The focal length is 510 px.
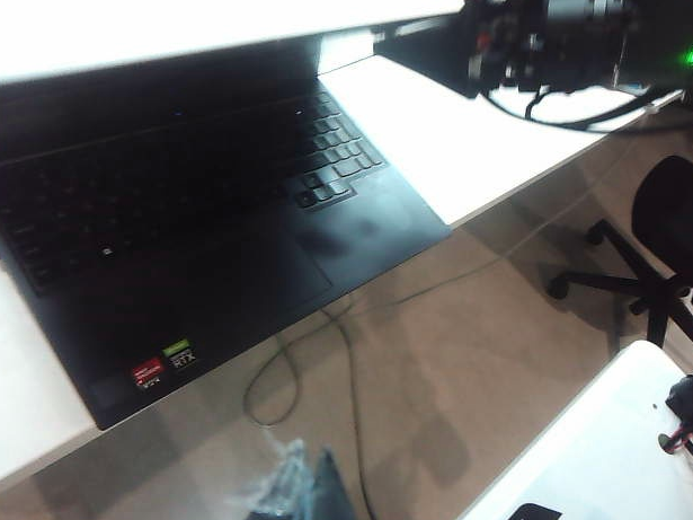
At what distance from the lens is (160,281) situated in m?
0.376

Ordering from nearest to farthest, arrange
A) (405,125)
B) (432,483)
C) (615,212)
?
(405,125), (432,483), (615,212)

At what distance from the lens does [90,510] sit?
3.008ft

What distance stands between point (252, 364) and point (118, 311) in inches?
33.27

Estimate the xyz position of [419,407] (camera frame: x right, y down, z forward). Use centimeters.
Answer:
(18.2, 36.6, 126.4)

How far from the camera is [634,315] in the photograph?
1.760 metres

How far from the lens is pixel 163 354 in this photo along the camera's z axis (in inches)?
13.72

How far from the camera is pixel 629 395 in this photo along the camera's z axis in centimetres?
53.1

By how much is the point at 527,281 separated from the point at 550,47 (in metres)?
1.460

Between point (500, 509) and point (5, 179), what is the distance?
45.6 centimetres

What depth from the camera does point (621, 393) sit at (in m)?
0.529

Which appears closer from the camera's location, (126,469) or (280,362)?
(126,469)

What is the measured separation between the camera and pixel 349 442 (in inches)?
45.41

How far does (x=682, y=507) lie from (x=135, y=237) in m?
0.543

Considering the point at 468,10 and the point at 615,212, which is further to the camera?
the point at 615,212

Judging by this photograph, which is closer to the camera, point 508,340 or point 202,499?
point 202,499

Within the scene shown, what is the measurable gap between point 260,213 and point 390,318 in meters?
0.975

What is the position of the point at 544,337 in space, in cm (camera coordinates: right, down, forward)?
(60.4, 23.7, 154.7)

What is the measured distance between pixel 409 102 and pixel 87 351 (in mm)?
485

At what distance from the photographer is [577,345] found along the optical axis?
1.579 m

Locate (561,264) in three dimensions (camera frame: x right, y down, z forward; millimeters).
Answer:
(752, 16, 1775)

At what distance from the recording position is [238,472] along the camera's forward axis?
3.403 feet

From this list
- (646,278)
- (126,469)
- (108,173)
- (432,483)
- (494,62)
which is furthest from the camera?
(646,278)
